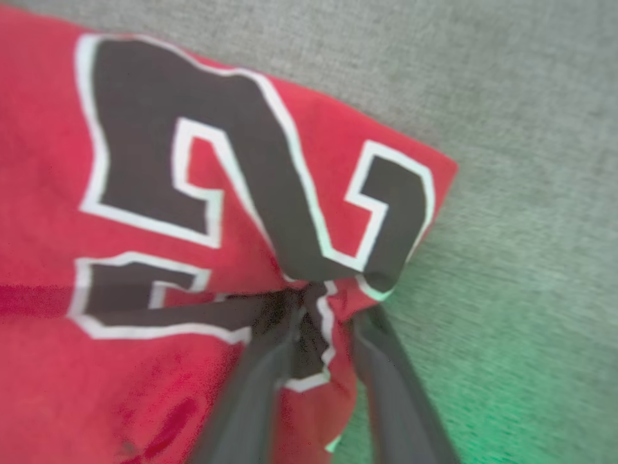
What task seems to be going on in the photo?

The gripper seems to be folding or moving a piece of cloth.

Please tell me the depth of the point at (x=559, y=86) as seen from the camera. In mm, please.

82 mm.

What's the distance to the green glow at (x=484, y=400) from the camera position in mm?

84 mm.

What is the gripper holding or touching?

Red fabric with black markings

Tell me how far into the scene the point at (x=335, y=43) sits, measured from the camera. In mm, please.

90 mm.

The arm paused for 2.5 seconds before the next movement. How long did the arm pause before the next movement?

The arm paused for 2.5 seconds.

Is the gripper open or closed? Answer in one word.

Closed

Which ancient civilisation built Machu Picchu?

The Inca

